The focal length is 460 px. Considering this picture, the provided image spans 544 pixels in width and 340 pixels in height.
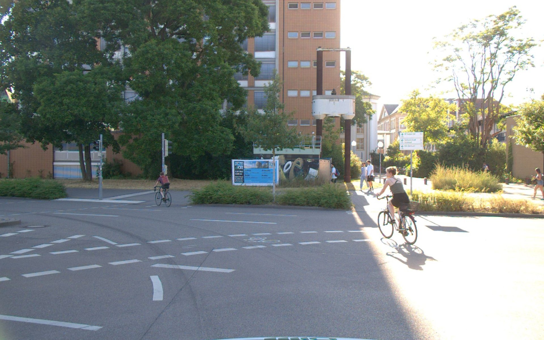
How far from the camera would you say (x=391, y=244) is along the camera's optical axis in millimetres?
10474

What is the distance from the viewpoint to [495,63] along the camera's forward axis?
51.1m

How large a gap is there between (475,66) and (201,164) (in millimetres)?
31427

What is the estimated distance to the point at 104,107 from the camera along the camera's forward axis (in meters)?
30.9

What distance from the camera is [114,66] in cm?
3492

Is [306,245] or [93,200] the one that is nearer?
[306,245]

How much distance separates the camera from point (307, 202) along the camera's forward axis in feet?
70.6

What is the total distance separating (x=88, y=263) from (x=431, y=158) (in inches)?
1945

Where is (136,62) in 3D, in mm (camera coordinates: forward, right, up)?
(31304, -9553, 6827)

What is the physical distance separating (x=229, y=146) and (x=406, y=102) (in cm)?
3167

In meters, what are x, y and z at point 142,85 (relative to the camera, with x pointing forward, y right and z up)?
(31.65, -9.27, 5.41)

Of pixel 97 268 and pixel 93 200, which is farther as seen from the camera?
pixel 93 200

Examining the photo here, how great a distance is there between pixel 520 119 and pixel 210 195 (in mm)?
14344

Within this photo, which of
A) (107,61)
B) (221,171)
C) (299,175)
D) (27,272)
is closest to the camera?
(27,272)

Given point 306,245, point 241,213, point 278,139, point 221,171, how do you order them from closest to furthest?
point 306,245, point 241,213, point 278,139, point 221,171

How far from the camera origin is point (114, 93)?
31.3m

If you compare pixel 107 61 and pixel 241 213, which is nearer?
pixel 241 213

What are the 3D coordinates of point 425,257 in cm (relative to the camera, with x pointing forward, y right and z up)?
(886, 288, -166)

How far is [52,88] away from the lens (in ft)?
97.0

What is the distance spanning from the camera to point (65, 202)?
2473 centimetres

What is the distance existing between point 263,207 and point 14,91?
90.3ft

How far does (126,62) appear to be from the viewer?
1408 inches

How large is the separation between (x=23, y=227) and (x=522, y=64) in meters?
45.2
